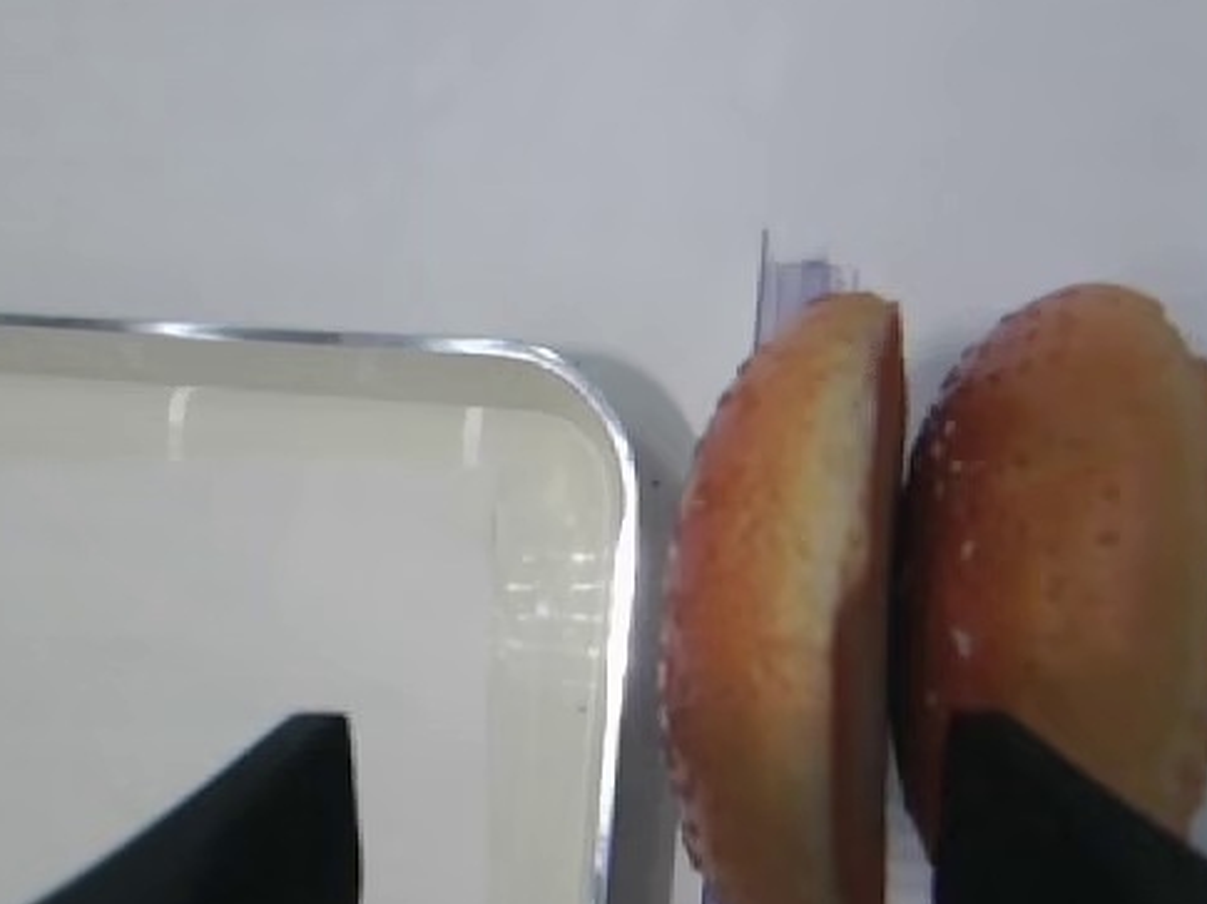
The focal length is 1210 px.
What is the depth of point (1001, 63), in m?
0.23
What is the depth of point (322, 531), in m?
0.26
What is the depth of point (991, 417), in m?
0.15
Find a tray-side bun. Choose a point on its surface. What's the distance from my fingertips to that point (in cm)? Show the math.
Where the fingertips would meet: pixel (644, 791), depth ≈ 12.2 cm
Tray-side bun: pixel (772, 661), depth ≈ 12.9 cm
Ahead = object depth − fingertip depth = 12.9 − 12.2 = 0.7 cm
Right of the fingertips ≈ 1.4 cm
Down from the fingertips ≈ -1.2 cm
Straight-line distance = √(ahead² + right² + down²) = √(0.7² + 1.4² + (-1.2)²) = 2.0 cm
